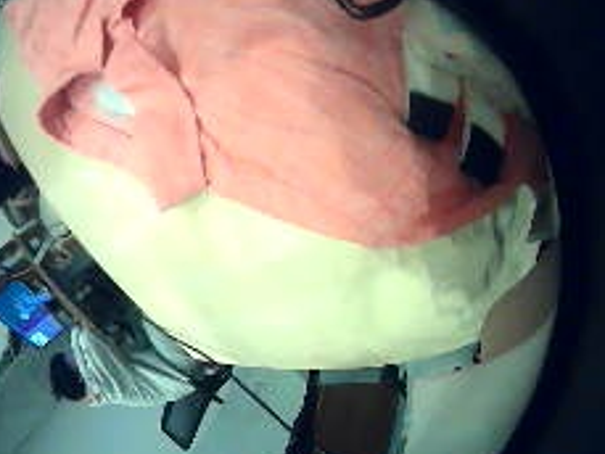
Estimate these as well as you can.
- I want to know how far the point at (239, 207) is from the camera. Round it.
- 5 inches
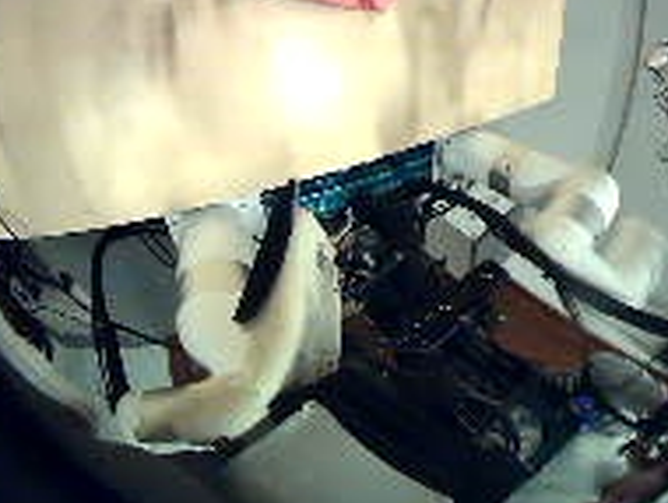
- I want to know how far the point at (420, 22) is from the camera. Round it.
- 9 inches
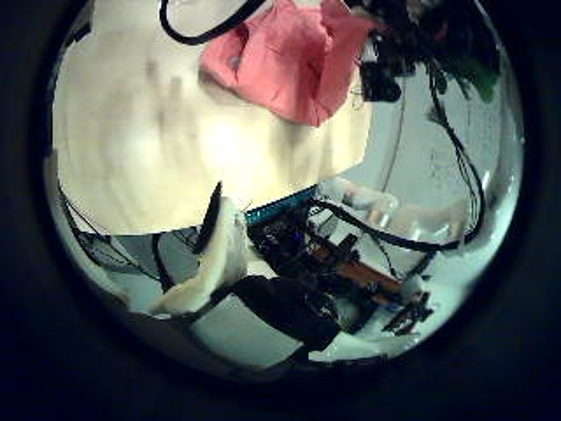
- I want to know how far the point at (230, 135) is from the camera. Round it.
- 9 inches
